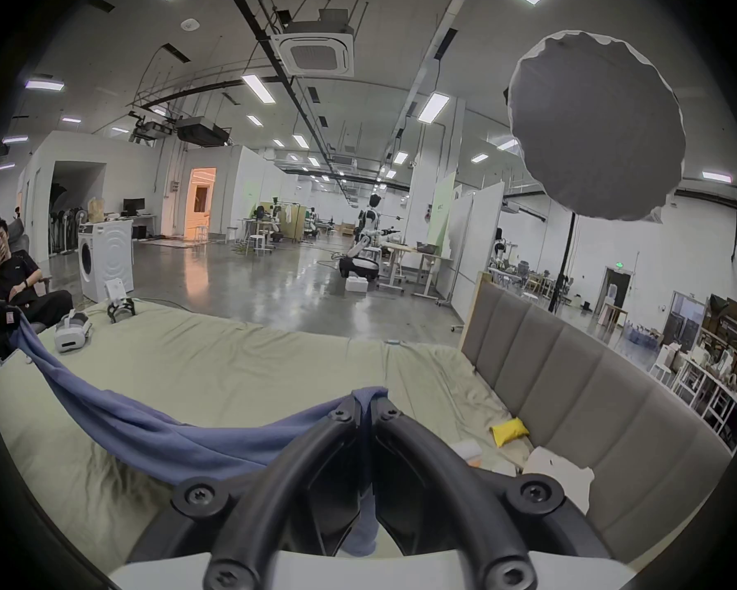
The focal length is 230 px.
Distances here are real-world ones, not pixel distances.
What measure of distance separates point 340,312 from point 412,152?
5573 millimetres

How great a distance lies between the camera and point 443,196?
3.689 m

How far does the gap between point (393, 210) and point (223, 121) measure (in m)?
5.972

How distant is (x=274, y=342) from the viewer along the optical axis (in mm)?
857

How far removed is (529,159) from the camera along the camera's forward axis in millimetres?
697

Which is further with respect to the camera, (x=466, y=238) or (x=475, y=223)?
(x=466, y=238)

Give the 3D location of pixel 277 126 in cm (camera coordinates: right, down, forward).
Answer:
(-279.3, -516.5, 564.5)

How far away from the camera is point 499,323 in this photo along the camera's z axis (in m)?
0.775

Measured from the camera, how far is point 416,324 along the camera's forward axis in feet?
8.661

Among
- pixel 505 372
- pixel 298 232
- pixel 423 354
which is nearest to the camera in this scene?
pixel 505 372

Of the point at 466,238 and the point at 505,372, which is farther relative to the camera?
the point at 466,238

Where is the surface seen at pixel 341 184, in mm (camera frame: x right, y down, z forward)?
(-825, -3316, 6508)

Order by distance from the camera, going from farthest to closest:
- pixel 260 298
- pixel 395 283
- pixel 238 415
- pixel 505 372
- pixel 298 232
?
1. pixel 298 232
2. pixel 395 283
3. pixel 260 298
4. pixel 505 372
5. pixel 238 415

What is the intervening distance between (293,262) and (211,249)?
2375mm

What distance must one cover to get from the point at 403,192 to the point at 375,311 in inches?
196.90

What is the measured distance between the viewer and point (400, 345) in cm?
100.8

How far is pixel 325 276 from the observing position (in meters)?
4.064

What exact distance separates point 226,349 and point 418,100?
6707 mm

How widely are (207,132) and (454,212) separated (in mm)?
6691

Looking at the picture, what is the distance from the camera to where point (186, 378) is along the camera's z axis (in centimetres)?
53.7

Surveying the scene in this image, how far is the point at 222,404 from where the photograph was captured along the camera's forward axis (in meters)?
0.499

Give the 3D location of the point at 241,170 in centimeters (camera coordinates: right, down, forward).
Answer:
(-369.4, -362.5, 555.4)

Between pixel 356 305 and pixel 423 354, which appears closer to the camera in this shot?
pixel 423 354
